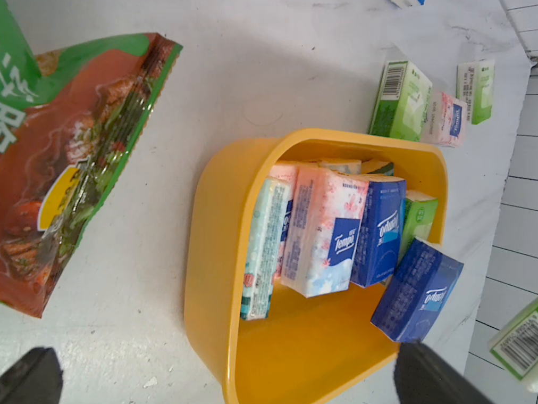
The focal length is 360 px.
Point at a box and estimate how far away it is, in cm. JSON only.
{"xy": [421, 286], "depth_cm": 26.9}
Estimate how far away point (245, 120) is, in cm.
24.9
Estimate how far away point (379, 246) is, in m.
0.257
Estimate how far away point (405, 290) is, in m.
0.276
